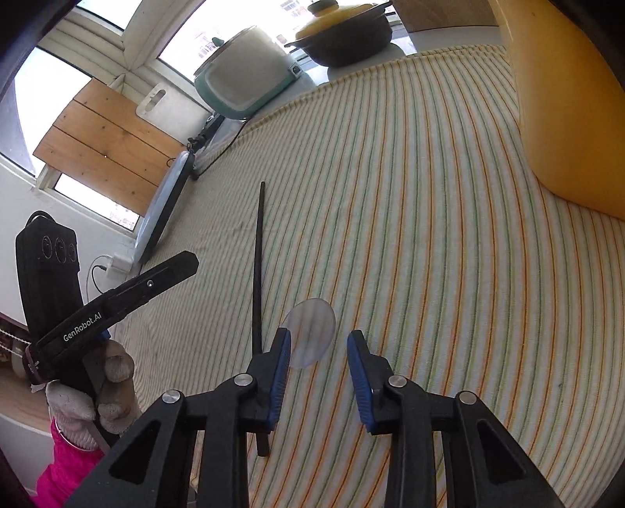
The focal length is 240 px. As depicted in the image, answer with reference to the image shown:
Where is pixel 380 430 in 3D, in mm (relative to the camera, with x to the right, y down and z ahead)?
(21, 50, 62)

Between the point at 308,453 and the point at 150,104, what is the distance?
80.7cm

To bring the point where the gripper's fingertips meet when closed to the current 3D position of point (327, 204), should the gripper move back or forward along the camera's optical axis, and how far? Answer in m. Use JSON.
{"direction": "forward", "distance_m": 0.047}

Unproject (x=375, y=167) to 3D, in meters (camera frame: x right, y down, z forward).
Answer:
(0.045, -0.077, 0.162)

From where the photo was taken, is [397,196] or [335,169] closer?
[397,196]

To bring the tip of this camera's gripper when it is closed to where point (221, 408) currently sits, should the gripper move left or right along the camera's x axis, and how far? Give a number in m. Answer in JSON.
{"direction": "left", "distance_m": 0.029}

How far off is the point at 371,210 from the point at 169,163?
24.58 inches

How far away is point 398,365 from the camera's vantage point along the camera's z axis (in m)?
0.110

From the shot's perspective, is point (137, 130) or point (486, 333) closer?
point (486, 333)

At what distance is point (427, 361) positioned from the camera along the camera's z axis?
4.04 inches

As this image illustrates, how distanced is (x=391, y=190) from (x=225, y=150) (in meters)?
0.305

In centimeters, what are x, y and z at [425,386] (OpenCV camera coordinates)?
(5.4, 5.5, 9.8)

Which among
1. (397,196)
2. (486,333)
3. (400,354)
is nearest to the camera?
(486,333)

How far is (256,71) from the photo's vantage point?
304mm

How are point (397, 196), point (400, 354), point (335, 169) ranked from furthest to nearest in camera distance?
1. point (335, 169)
2. point (397, 196)
3. point (400, 354)

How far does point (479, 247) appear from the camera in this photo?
0.105 meters

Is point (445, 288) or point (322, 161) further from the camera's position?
point (322, 161)

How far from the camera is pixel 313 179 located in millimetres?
196

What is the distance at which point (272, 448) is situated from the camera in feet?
0.424

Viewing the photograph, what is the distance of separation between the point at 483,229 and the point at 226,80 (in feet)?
1.433

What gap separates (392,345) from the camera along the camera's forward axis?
4.55 inches

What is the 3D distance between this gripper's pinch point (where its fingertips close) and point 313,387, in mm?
32

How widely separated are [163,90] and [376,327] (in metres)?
0.805

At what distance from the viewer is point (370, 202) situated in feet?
0.509

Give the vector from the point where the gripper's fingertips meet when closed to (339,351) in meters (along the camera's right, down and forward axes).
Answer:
(0.013, 0.009, 0.002)

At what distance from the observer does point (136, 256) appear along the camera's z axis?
0.369 metres

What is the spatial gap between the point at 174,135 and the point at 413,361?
74.6 centimetres
